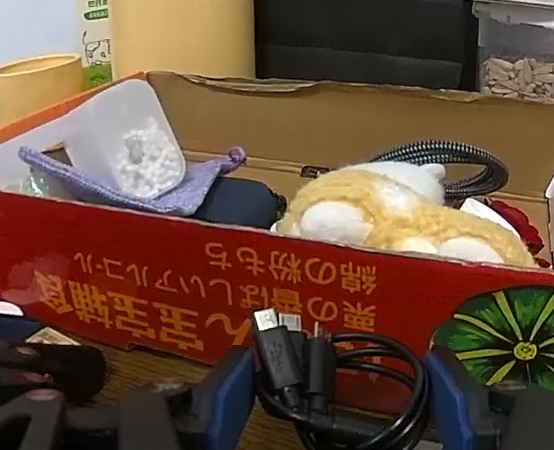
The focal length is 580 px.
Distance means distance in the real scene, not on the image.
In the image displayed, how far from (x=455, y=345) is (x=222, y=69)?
0.39 metres

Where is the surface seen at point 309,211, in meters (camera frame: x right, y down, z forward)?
(0.012, -0.005, 0.210)

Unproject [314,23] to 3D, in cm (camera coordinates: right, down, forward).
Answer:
(3.5, -20.3, 56.1)

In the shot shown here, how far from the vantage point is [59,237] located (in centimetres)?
22.4

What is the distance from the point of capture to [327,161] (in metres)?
0.42

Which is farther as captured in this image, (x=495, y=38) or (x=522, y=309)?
(x=495, y=38)

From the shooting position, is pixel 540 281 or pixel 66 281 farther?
pixel 66 281

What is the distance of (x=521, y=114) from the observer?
1.138 feet

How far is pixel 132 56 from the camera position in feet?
1.62

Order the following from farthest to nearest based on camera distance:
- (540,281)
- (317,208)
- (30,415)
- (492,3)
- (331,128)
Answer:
(492,3)
(331,128)
(317,208)
(540,281)
(30,415)

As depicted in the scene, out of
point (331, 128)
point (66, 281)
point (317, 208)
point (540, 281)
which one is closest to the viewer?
point (540, 281)

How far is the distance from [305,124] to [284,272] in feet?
0.78

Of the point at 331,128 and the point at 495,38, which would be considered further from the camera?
the point at 495,38

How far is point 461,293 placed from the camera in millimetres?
168

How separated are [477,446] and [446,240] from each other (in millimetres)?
115

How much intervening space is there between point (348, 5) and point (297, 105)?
19.2cm

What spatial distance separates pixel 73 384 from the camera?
0.18 metres

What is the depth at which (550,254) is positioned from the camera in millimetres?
305

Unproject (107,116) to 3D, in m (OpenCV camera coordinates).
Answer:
(-0.089, -0.056, 0.293)

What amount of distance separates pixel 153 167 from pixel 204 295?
117mm

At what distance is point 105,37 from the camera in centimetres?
61.5

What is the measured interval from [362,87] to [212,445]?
324 millimetres

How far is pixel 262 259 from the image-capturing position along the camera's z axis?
0.621ft
